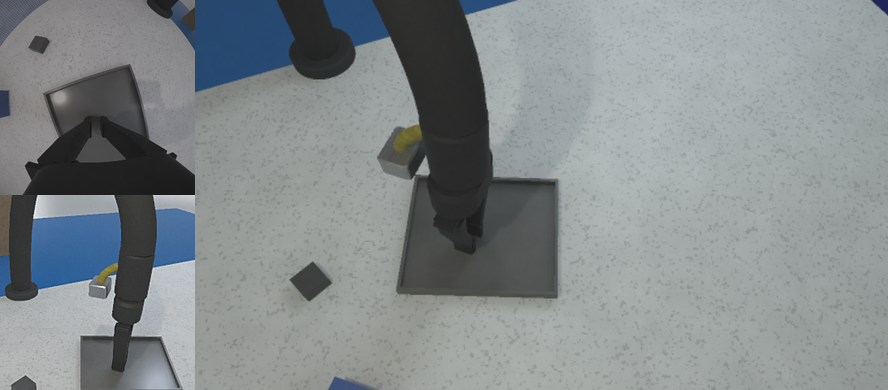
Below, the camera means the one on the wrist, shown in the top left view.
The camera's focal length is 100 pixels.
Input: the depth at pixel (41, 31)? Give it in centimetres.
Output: 15.0 centimetres.
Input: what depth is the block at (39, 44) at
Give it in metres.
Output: 0.136 metres.
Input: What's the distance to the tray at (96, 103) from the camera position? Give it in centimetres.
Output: 15.7 centimetres.
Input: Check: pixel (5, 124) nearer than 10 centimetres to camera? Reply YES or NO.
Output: NO.
